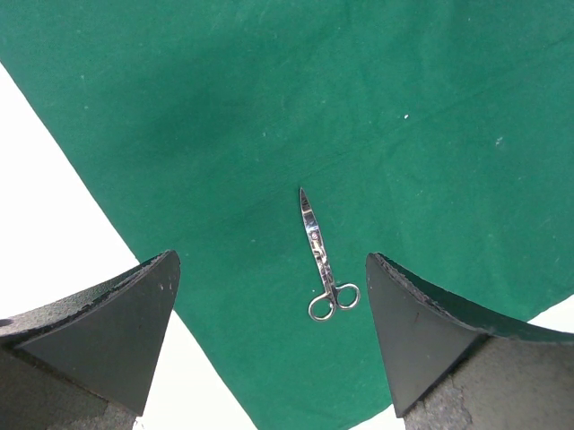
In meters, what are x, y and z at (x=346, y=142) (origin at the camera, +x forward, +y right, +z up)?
(0.289, 0.050, 0.063)

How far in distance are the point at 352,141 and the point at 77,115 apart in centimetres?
20.2

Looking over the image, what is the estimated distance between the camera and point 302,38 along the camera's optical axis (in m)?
0.26

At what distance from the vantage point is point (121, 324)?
9.7 cm

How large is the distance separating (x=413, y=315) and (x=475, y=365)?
30 mm

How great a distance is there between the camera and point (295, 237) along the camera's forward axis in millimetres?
304

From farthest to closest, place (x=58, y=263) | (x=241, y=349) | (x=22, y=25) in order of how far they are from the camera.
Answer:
(x=241, y=349)
(x=58, y=263)
(x=22, y=25)

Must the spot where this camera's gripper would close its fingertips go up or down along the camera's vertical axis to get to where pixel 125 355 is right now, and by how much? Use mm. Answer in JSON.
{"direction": "down", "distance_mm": 22}

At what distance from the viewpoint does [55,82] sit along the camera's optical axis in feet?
0.73

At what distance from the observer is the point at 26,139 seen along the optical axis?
229 mm

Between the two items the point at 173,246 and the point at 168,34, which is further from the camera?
the point at 173,246

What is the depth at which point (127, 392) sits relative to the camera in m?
0.10

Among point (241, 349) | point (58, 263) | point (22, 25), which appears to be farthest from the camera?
point (241, 349)

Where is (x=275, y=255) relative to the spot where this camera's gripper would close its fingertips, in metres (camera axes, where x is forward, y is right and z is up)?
(0.156, -0.003, -0.015)

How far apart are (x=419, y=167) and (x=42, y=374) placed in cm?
31.0

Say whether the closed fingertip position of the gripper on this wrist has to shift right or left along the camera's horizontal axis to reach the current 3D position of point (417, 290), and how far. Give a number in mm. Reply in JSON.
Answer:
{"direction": "right", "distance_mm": 42}

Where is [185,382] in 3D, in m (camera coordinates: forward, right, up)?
(0.322, -0.092, -0.150)

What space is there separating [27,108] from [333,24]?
216 mm

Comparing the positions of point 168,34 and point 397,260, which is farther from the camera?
point 397,260

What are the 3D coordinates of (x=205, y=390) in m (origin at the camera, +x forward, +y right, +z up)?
(0.331, -0.075, -0.162)

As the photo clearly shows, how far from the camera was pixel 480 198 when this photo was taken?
13.62 inches

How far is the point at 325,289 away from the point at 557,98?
0.29 metres

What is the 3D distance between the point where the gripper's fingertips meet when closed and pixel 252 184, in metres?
0.14

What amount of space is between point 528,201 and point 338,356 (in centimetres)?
25.6

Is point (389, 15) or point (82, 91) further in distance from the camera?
point (389, 15)

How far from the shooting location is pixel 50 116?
0.23 metres

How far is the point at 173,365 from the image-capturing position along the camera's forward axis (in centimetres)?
31.3
